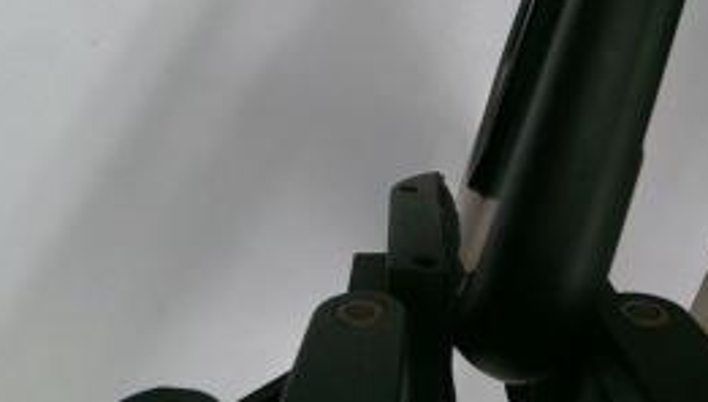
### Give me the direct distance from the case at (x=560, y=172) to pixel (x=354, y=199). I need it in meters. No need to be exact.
Roughly 0.15 meters.

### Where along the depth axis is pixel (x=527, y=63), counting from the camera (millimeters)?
Its depth is about 93 millimeters.

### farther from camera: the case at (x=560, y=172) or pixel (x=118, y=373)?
Pixel (x=118, y=373) is the more distant one.

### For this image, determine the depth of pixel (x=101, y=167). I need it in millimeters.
Estimated at 209 millimeters.

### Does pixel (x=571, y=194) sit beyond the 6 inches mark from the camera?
No.

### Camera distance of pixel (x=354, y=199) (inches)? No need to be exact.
Maybe 9 inches.

